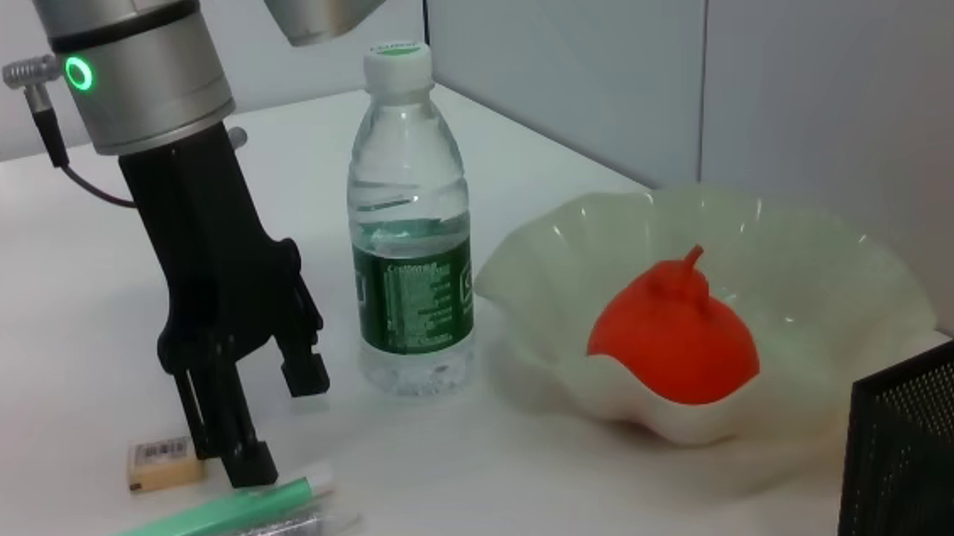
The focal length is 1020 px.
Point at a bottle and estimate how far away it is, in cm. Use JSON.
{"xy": [410, 230], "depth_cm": 48.9}
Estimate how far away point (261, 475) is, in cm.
43.2
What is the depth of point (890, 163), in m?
0.573
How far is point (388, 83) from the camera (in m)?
0.473
